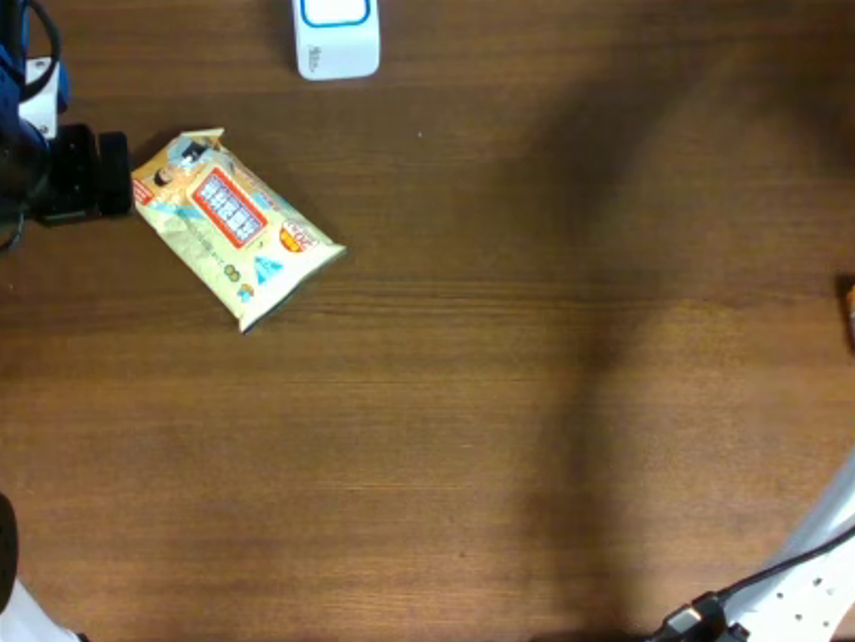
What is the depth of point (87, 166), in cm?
69.6
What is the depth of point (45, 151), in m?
0.661
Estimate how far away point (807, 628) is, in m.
0.661
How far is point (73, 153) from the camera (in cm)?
69.8
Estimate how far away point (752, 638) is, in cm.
67.4
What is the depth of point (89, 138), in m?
0.700
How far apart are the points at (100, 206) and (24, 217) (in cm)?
5.4
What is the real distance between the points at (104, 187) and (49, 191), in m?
0.046
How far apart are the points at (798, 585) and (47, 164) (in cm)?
59.0
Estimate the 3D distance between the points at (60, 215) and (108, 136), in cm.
7.6
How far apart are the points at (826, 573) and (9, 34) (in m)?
0.645
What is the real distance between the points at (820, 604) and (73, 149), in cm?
60.9
